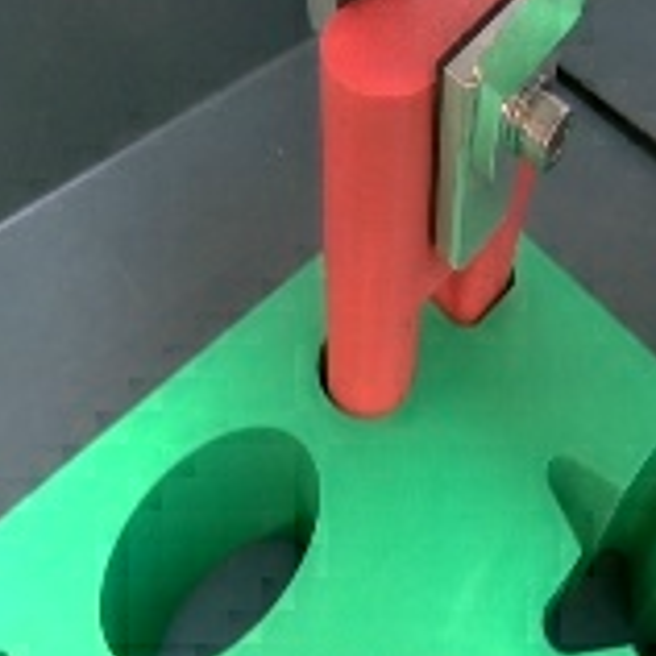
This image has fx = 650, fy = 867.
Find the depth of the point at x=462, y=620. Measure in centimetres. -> Close to 14.1 centimetres.
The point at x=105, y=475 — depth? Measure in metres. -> Around 0.166 metres.
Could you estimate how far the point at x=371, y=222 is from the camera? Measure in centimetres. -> Maybe 12.6 centimetres.
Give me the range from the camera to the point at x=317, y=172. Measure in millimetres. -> It's 291 millimetres away.
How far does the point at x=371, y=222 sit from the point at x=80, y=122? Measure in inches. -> Just about 8.0 inches.
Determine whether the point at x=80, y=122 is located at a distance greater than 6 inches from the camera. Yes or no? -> yes
